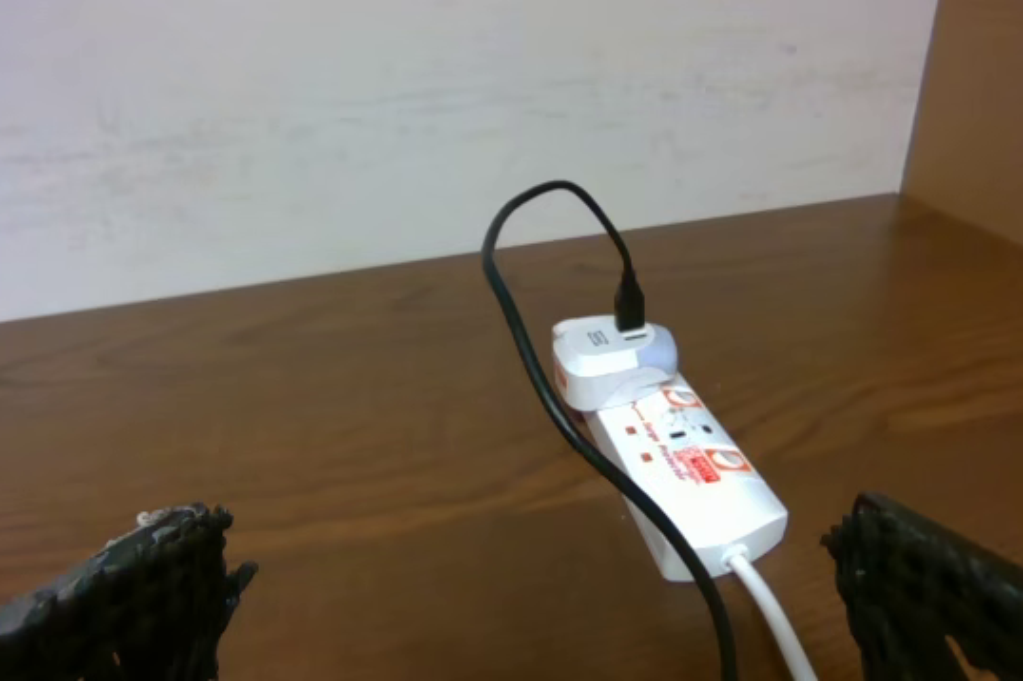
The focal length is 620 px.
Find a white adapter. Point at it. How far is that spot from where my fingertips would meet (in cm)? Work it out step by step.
Where the fingertips would meet: pixel (515, 562), depth ≈ 9.5 cm
White adapter: pixel (664, 440), depth ≈ 32.5 cm
Forward = object depth - fingertip depth = 32.5 - 9.5 = 23.0 cm
Right of the fingertips ≈ 7.8 cm
Down from the fingertips ≈ 2.0 cm
Total distance = √(forward² + right² + down²) = √(23.0² + 7.8² + 2.0²) = 24.4 cm
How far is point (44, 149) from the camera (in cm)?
50.5
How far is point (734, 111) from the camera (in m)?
0.60
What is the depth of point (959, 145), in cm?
58.6
